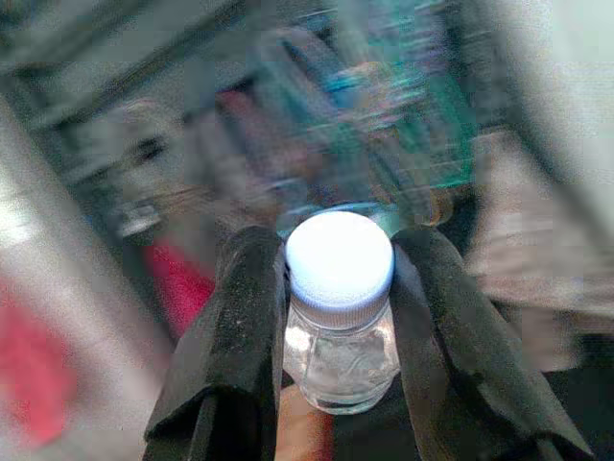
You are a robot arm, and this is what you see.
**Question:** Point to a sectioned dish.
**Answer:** no sectioned dish in this image

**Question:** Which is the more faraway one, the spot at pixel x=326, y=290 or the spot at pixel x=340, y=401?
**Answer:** the spot at pixel x=340, y=401

